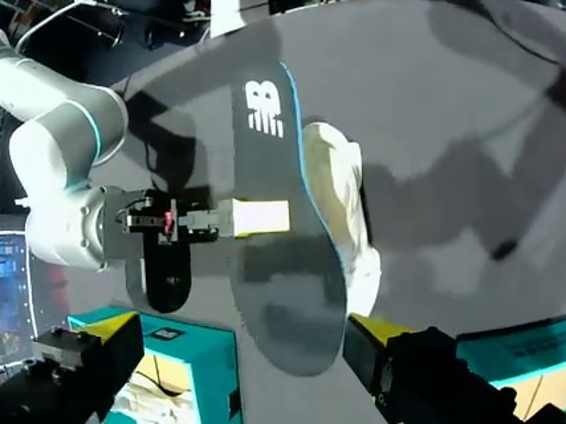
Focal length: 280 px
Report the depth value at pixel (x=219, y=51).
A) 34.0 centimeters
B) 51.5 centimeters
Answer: B
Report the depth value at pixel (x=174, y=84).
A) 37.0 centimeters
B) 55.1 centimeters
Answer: B
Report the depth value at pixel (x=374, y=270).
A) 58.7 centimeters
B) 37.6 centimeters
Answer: B
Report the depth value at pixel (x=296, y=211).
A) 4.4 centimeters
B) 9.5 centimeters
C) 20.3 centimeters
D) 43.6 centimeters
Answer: C
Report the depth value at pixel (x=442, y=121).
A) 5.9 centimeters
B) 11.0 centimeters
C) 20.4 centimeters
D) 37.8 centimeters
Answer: D
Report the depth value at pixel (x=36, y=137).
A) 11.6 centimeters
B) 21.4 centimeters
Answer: B
